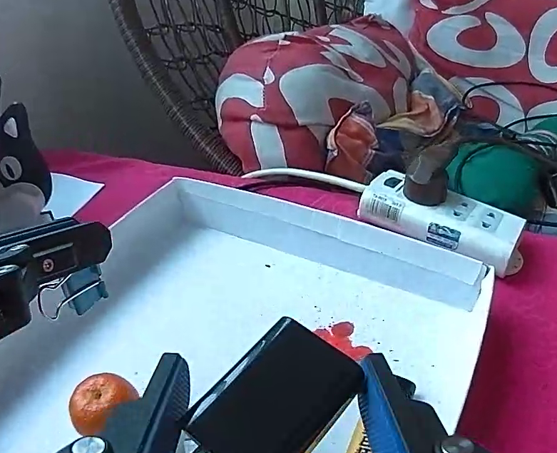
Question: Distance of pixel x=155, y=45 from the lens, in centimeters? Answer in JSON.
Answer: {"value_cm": 45.0}

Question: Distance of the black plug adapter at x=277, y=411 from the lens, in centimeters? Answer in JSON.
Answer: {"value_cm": 10.1}

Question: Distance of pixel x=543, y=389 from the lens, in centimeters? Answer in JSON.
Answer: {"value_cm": 21.2}

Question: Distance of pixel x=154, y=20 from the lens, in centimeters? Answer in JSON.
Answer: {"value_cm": 46.0}

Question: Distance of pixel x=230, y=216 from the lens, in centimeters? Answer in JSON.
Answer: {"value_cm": 34.2}

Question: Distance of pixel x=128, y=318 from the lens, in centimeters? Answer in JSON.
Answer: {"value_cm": 28.5}

